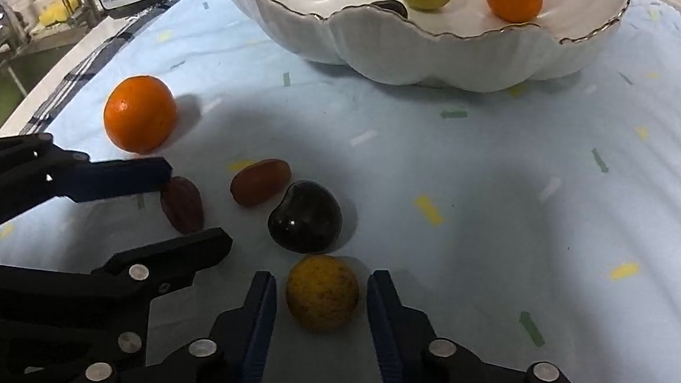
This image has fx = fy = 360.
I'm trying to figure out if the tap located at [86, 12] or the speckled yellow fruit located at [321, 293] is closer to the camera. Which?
The speckled yellow fruit, I think.
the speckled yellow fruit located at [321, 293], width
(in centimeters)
I'd put it at 2.5 centimeters.
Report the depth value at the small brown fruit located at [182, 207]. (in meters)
Approximately 0.153 meters.
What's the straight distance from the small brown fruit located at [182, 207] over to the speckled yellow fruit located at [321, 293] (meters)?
It's about 0.078 meters.
